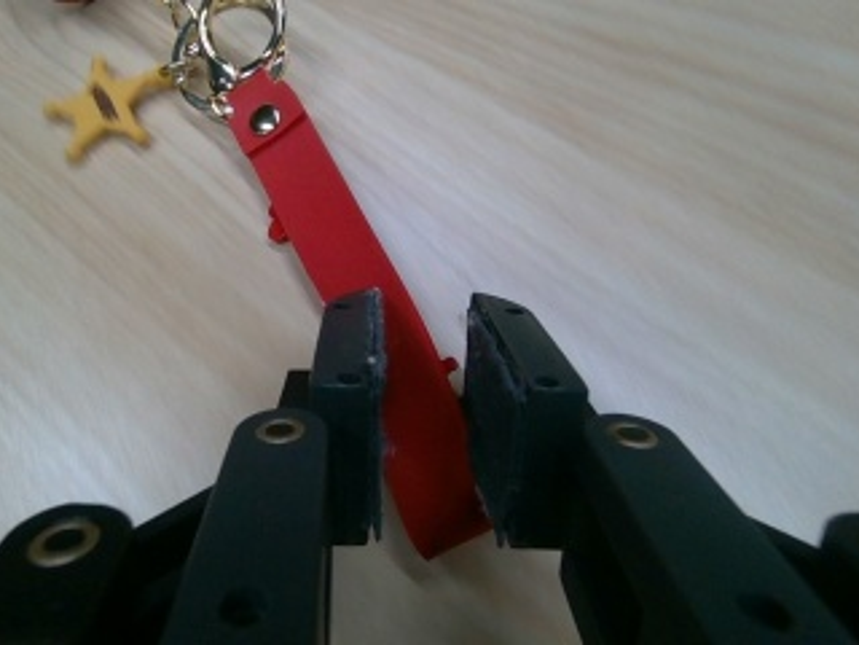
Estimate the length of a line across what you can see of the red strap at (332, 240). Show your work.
Physical size: about 9.1 cm
Endpoints: (256, 75), (471, 538)
Size in the image = sqrt((471 - 256)^2 + (538 - 75)^2) = 510 px
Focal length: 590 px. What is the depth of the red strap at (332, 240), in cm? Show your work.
Depth = focal length * physical size / size in the image = 590 * 9.1 / 510 = 10.5 cm
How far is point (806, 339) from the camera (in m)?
0.114
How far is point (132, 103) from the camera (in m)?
0.144
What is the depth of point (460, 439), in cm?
9.2
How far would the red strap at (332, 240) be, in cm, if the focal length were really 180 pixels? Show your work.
Depth = focal length * physical size / size in the image = 180 * 9.1 / 510 = 3.2 cm
